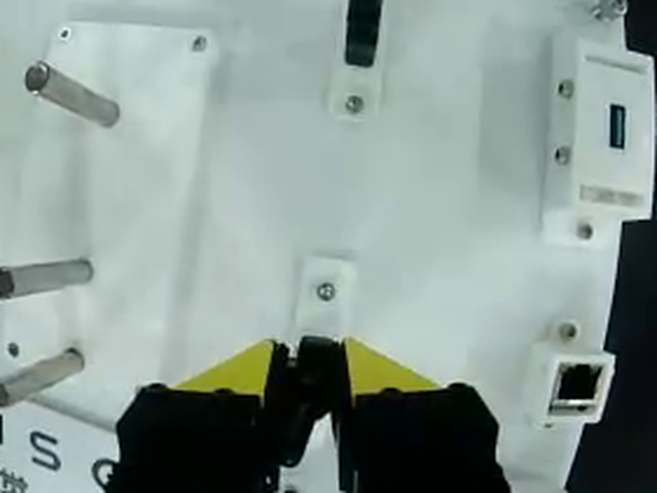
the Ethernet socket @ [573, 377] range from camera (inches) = 5.0
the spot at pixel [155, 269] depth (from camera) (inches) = 5.6
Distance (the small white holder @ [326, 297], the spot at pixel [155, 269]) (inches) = 2.0
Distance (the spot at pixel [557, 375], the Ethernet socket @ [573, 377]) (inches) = 0.2
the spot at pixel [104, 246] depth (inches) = 5.6
